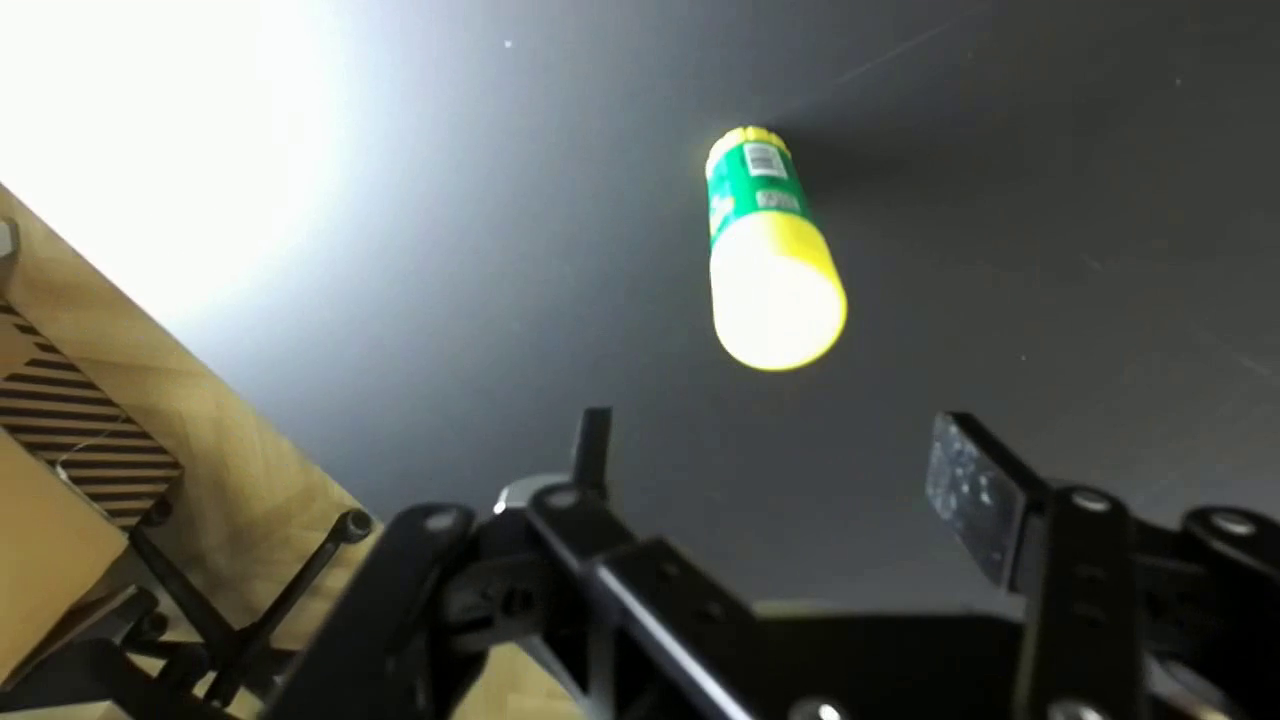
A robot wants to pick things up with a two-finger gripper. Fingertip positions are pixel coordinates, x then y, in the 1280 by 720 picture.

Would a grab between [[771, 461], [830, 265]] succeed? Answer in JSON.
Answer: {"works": false, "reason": "finger_hits_object"}

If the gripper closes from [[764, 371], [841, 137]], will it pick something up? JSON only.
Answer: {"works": true}

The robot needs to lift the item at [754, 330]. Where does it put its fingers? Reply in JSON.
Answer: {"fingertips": [[673, 281], [867, 234]]}

